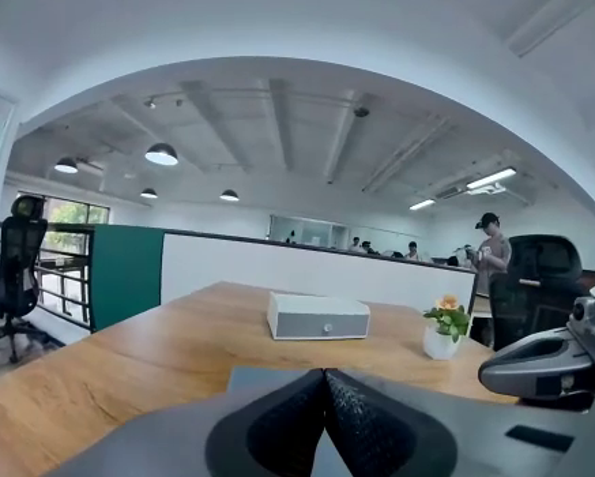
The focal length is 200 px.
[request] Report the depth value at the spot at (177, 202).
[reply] 227.0 in
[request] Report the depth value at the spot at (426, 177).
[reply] 191.7 in
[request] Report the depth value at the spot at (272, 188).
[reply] 227.3 in
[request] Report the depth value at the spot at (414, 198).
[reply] 219.8 in
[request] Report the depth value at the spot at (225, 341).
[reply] 15.3 in
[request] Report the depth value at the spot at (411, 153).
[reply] 152.7 in
